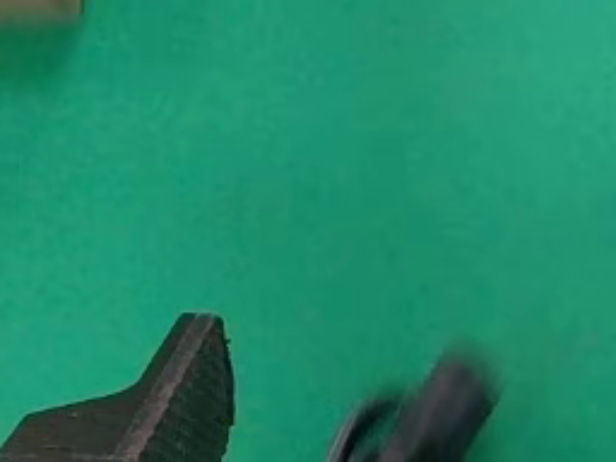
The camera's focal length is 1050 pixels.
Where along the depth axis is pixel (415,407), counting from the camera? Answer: 31.0 cm
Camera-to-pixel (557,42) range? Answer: 34.1 cm
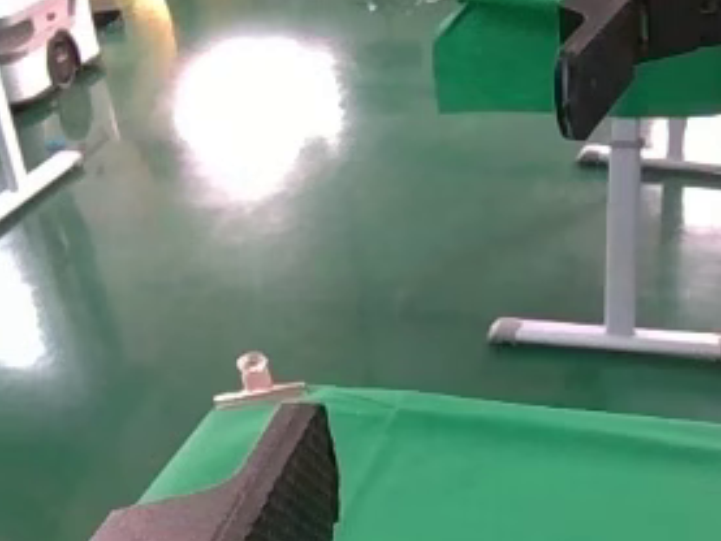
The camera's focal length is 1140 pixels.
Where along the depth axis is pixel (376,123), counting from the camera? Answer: 362.1 cm
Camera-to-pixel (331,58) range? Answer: 417.1 cm
